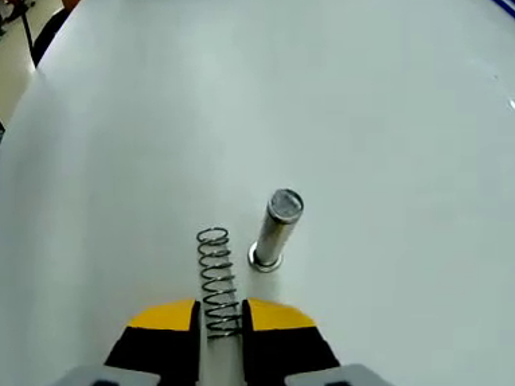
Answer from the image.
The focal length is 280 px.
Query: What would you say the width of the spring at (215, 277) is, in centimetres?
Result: 1.6 centimetres
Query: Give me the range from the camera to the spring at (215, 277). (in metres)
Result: 0.127 metres
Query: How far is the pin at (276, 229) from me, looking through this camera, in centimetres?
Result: 8.9 centimetres
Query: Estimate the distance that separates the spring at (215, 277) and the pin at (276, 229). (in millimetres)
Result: 53 millimetres
